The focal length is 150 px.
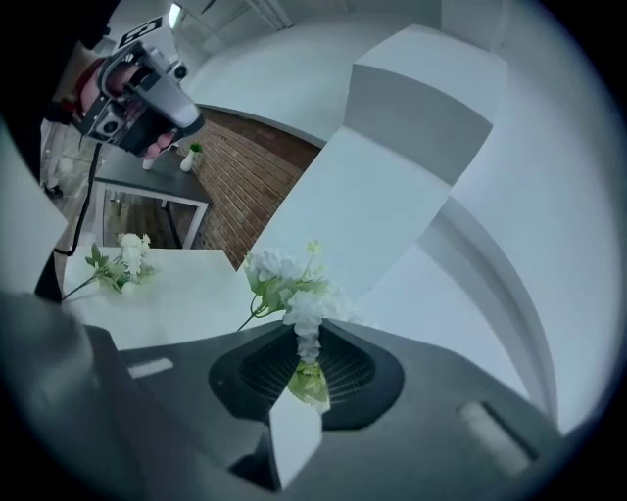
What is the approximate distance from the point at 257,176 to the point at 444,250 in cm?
99.6

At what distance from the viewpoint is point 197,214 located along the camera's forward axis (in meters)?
0.953

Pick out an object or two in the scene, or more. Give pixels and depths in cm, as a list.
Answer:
- white table [196, 285]: 43.1 cm

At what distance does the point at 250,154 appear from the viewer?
2.750ft

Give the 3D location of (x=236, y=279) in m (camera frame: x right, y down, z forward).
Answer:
(-0.324, 0.129, 0.590)

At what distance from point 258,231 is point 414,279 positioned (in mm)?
785

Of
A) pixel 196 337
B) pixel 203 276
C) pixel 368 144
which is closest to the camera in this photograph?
pixel 196 337

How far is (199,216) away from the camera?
3.193 feet

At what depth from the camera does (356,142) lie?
40.1 cm

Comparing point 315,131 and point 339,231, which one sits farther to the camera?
point 315,131

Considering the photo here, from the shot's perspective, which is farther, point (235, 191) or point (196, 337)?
point (235, 191)

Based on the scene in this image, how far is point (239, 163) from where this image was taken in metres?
0.875

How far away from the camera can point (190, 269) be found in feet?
1.491

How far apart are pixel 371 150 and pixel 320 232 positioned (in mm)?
300

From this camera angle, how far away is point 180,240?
4.028 ft

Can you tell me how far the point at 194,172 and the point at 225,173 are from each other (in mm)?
554

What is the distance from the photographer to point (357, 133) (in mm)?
398

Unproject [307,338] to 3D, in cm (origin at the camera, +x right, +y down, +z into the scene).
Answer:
(-0.4, 6.5, 9.9)
